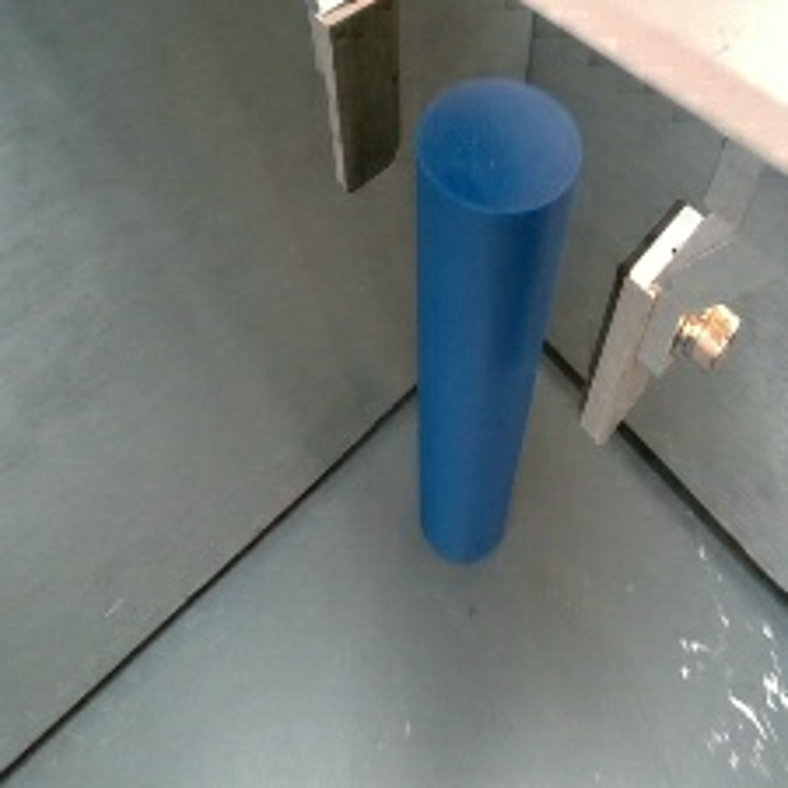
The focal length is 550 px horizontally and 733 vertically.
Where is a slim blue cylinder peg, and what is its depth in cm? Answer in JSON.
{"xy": [499, 162], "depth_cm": 12.9}
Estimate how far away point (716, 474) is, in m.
0.242
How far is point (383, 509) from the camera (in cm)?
25.3
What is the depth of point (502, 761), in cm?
20.7
